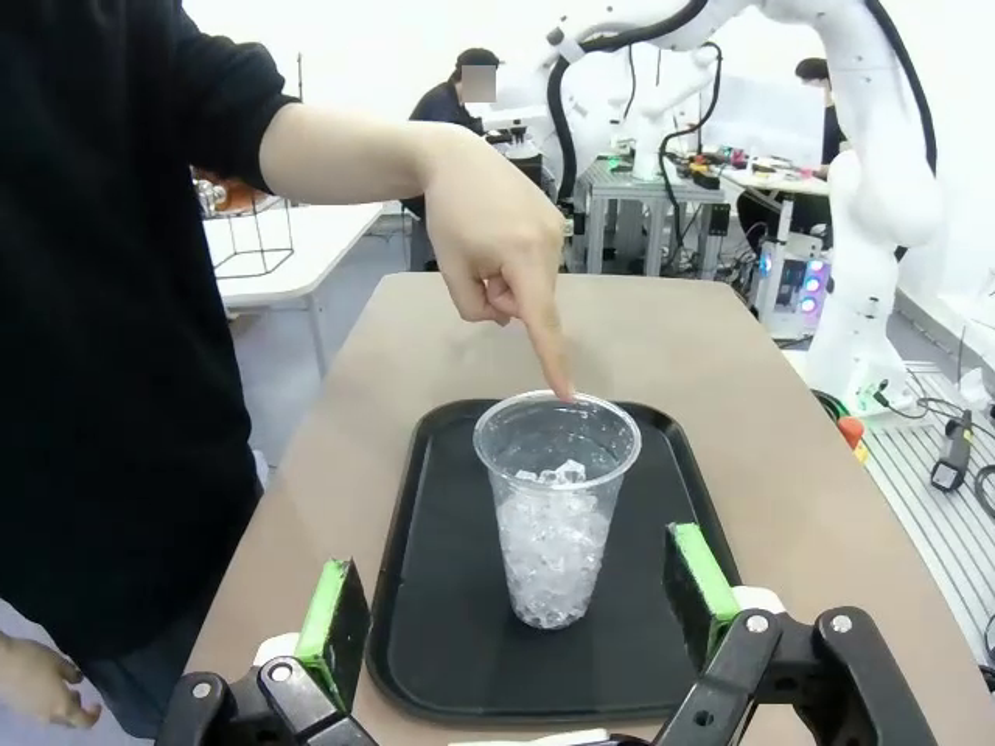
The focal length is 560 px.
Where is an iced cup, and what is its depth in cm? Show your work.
Position in the image: (557, 457)
Opposite edges: (508, 587), (569, 402)
Span in the image = √((569 − 508)² + (587 − 402)²) = 195 px
Actual span ≈ 12.8 cm
Depth = focal length × actual span ÷ span in the image = 560 × 12.8 ÷ 195 = 36.8 cm
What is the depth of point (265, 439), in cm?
199.5
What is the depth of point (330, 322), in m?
2.714
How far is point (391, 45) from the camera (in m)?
3.256
